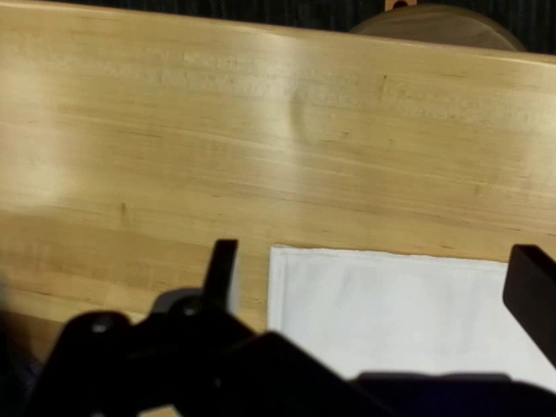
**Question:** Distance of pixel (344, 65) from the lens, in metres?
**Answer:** Roughly 0.360 metres.

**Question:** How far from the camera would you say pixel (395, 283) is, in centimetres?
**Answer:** 39.7 centimetres or so.

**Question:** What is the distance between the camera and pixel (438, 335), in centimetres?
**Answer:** I'd say 40.1 centimetres.

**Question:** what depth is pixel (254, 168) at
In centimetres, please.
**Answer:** 39.7 centimetres, roughly.

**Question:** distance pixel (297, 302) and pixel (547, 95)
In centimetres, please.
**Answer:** I'd say 24.6 centimetres.

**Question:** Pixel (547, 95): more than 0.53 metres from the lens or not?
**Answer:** no

